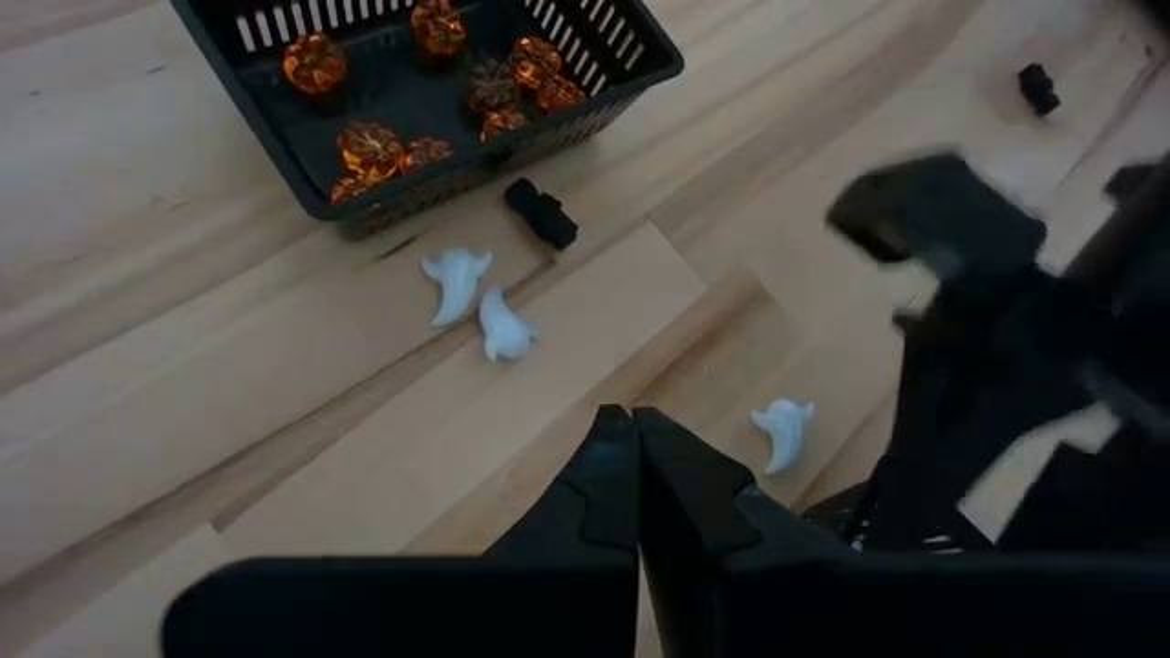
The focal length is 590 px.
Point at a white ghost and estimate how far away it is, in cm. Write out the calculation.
Pixel: (461, 265)
Edges: (455, 250), (465, 311)
Size in the image = √((465 − 455)² + (311 − 250)²) = 62 px
Physical size ≈ 2.4 cm
Distance = focal length × physical size / size in the image = 590 × 2.4 / 62 = 22.8 cm
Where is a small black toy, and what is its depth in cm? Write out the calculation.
Pixel: (538, 207)
Edges: (515, 183), (571, 243)
Size in the image = √((571 − 515)² + (243 − 183)²) = 82 px
Physical size ≈ 3.4 cm
Distance = focal length × physical size / size in the image = 590 × 3.4 / 82 = 24.5 cm
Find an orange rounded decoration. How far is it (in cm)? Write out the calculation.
Pixel: (315, 55)
Edges: (284, 63), (346, 63)
Size in the image = 346 − 284 = 62 px
Physical size ≈ 2.3 cm
Distance = focal length × physical size / size in the image = 590 × 2.3 / 62 = 21.9 cm
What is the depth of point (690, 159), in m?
0.291
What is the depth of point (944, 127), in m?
0.363
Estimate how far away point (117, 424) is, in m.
0.185
